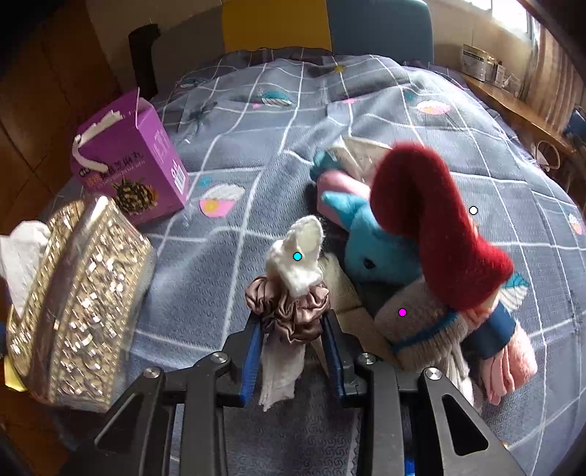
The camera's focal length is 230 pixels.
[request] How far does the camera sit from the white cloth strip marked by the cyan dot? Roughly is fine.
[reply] 0.11 metres
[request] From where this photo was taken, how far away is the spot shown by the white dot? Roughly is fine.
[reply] 0.19 metres
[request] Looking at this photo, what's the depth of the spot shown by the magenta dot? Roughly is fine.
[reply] 0.12 metres
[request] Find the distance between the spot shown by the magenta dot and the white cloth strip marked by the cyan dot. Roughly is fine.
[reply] 0.07 metres
